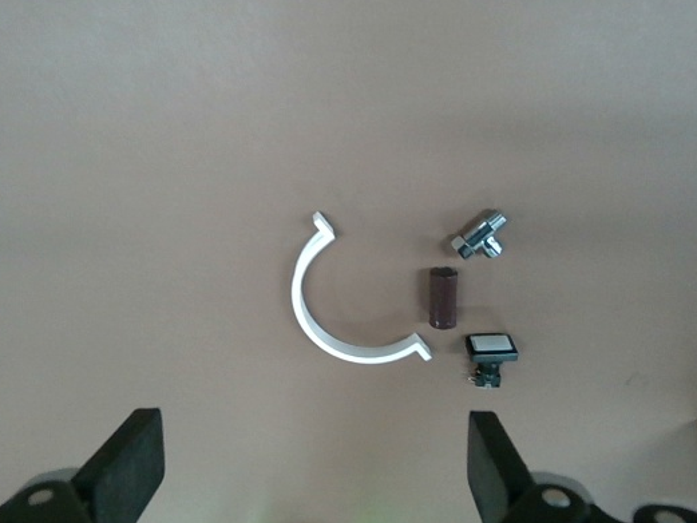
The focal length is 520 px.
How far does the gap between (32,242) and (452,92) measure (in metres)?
0.460

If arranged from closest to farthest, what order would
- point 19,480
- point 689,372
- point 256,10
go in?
point 256,10
point 689,372
point 19,480

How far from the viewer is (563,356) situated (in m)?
0.594

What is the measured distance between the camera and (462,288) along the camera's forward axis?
564 mm

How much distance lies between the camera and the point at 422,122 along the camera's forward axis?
1.650ft

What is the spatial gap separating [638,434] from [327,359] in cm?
39.1

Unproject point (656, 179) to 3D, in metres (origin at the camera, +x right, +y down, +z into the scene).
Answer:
(0.314, -0.083, 0.524)

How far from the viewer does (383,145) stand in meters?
0.511

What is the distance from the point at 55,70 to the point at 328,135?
26.7cm

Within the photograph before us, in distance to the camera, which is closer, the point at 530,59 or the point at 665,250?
the point at 530,59

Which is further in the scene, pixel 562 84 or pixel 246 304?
pixel 246 304

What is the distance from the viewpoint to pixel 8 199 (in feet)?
1.733

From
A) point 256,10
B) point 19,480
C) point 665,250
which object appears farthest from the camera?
point 19,480

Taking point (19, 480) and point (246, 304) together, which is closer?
point (246, 304)

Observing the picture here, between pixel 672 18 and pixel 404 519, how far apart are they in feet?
2.089

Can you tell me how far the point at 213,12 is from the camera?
46.8 centimetres

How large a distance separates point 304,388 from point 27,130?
398mm

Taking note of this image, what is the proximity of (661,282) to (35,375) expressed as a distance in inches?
28.08

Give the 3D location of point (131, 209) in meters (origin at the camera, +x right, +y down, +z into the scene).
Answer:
(-0.224, -0.054, 0.532)

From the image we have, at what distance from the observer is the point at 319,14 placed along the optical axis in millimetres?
469

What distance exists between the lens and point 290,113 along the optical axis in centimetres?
49.9

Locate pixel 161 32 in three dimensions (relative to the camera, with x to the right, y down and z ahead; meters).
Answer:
(-0.175, -0.213, 0.474)

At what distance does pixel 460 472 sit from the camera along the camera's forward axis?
2.132ft
